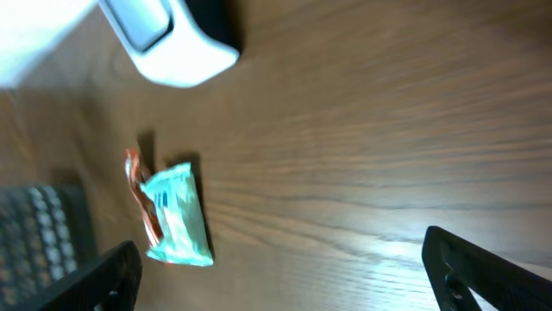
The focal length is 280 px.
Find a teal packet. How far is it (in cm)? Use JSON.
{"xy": [181, 249], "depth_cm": 32.4}
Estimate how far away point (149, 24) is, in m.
0.233
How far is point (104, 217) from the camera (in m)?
0.535
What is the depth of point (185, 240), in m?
0.323
